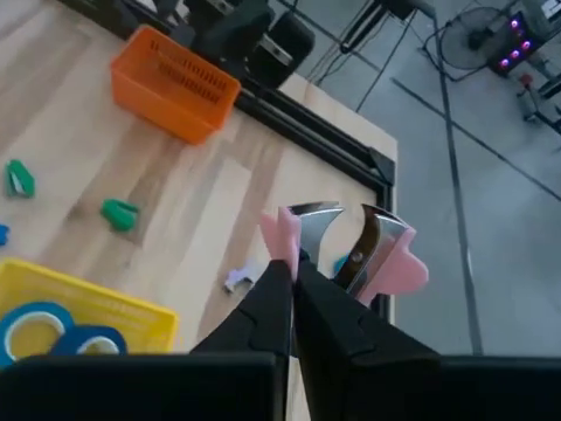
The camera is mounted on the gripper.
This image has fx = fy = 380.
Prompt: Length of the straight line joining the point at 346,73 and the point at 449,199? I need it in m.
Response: 1.13 m

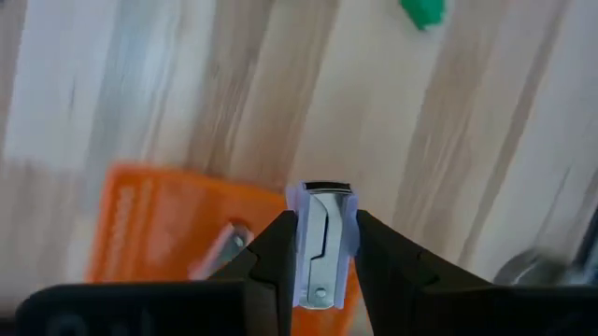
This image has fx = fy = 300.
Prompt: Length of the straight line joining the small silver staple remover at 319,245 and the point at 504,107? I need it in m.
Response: 0.24 m

